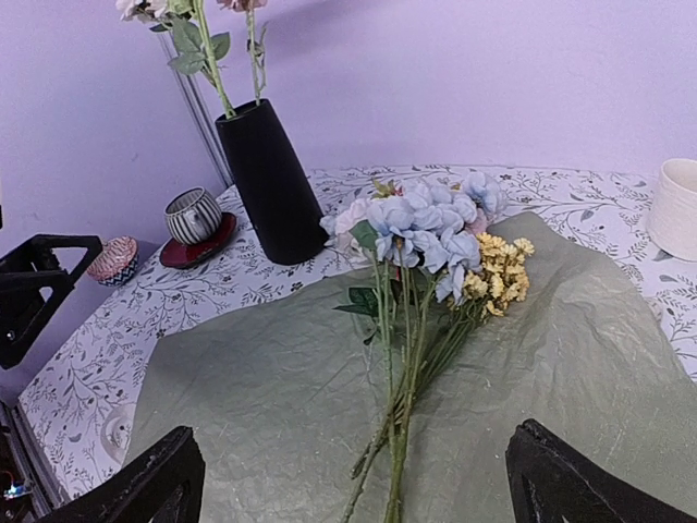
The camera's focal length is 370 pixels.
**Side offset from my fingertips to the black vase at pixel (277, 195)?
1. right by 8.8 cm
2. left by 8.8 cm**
2

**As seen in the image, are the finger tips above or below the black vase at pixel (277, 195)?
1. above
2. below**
2

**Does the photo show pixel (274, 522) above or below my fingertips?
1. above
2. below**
2

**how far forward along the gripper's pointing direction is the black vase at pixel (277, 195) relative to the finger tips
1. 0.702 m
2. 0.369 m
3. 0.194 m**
2

